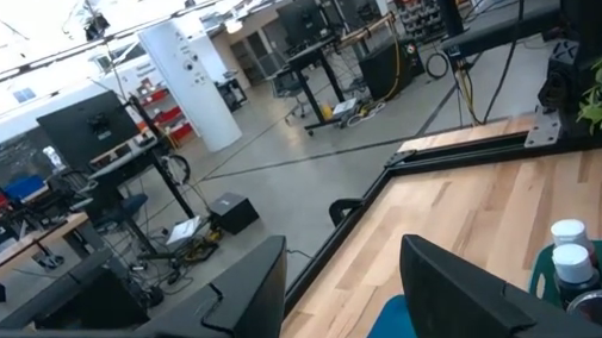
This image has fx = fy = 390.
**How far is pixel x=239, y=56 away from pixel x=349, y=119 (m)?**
The distance is about 2.24 meters.

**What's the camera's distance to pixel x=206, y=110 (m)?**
Estimated at 5.39 meters.

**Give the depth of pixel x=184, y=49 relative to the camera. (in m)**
The camera is 5.14 meters from pixel x=184, y=49.

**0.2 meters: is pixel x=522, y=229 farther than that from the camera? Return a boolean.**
True

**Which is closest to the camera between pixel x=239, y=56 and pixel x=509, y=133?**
The nearer one is pixel x=509, y=133.

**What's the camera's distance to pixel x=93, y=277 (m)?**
Depth: 2.49 meters.

